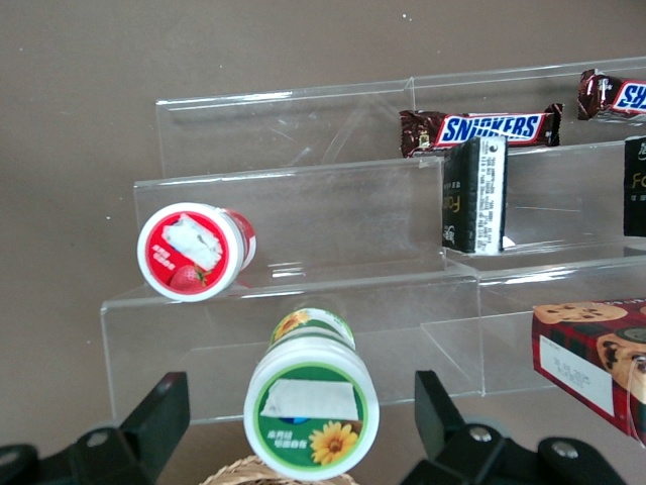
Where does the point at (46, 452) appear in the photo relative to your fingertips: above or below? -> below
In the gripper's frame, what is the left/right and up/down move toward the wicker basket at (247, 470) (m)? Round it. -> left by 0.07 metres, then down by 0.18 metres
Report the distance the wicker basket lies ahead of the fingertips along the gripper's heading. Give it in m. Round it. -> 0.18 metres
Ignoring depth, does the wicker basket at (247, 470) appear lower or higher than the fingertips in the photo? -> lower
